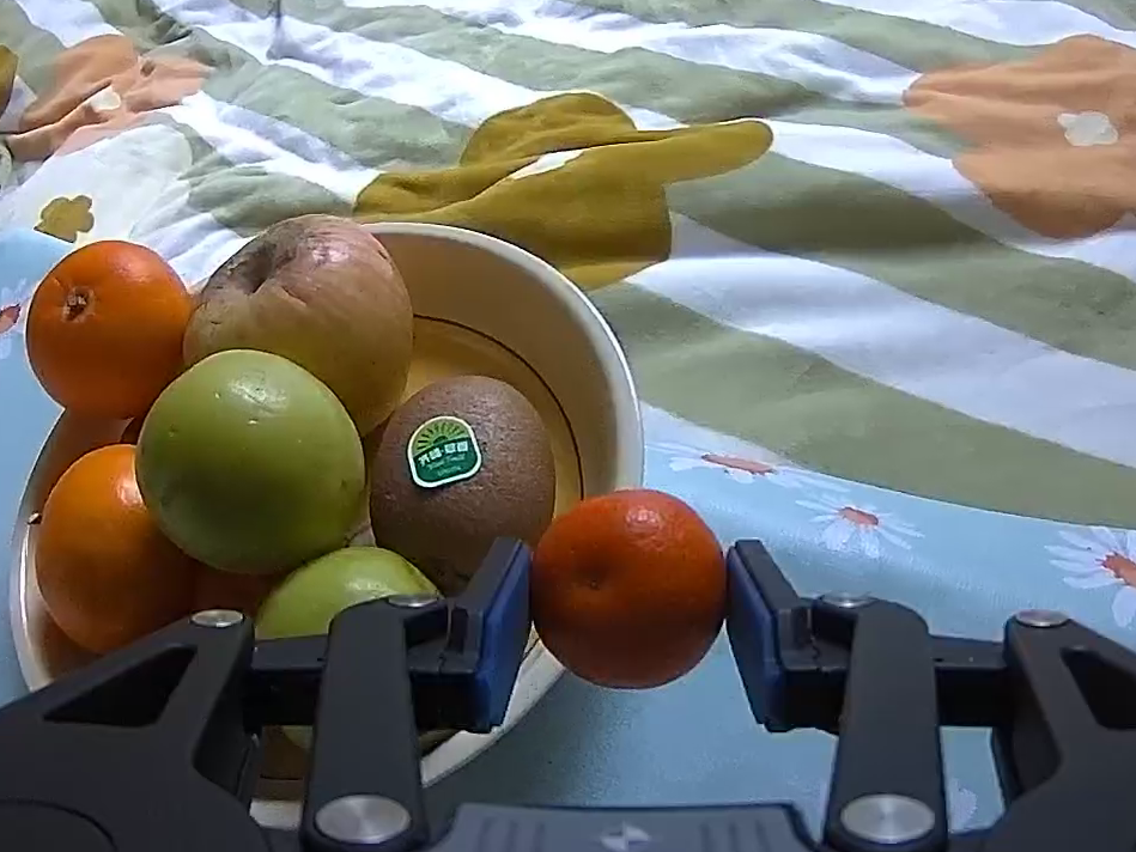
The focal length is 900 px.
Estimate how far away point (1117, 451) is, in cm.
43.3
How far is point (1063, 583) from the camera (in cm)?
22.3
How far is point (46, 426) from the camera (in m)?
0.312
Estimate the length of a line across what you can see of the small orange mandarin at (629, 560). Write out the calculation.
True size ≈ 3.2 cm
Opposite edges: (629, 488), (629, 689)
Size in pixels = 689 − 488 = 201 px
